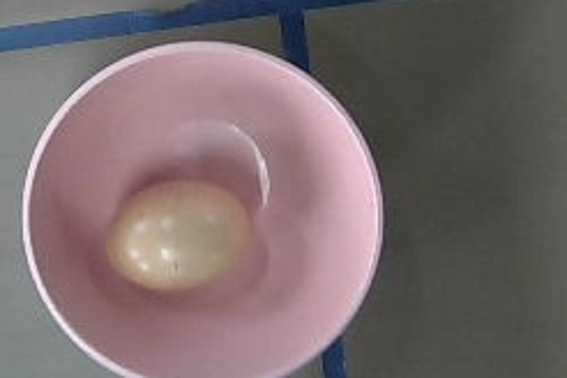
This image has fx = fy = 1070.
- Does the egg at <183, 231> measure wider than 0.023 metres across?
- Yes.
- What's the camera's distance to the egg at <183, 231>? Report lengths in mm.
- Close to 418 millimetres.
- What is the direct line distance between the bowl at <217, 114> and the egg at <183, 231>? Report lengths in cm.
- I'd say 5.1 centimetres.
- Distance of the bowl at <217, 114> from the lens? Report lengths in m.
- 0.437 metres.
